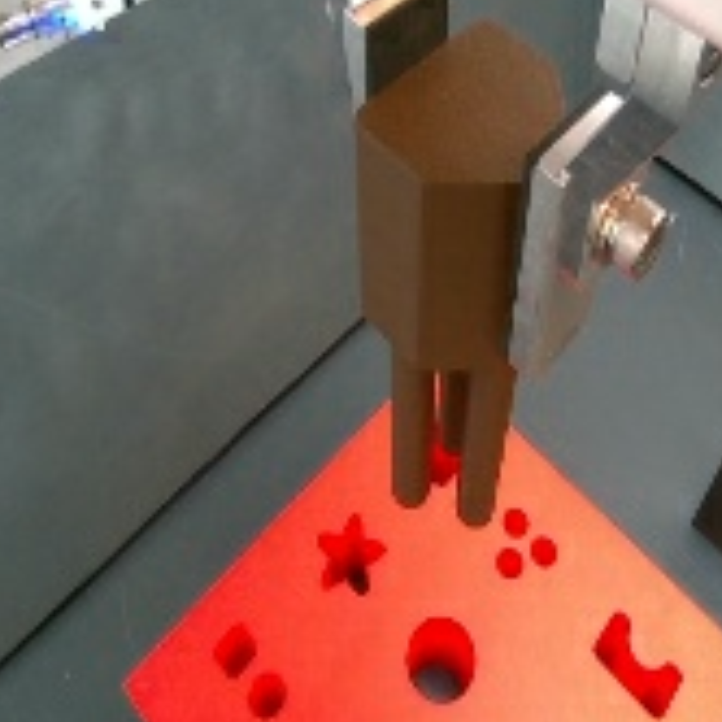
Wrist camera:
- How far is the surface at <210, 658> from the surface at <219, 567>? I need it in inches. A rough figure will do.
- Roughly 3 in
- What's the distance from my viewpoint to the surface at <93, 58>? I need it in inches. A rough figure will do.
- Roughly 17 in
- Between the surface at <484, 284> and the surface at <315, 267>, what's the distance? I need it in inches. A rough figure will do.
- Roughly 14 in
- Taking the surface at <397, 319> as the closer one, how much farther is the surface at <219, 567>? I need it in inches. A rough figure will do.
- Roughly 11 in
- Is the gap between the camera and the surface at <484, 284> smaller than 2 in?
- No
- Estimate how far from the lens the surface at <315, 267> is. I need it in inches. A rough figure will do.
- Roughly 19 in
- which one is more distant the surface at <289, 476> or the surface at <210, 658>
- The surface at <289, 476>
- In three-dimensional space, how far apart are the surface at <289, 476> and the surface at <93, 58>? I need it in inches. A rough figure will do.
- Roughly 9 in
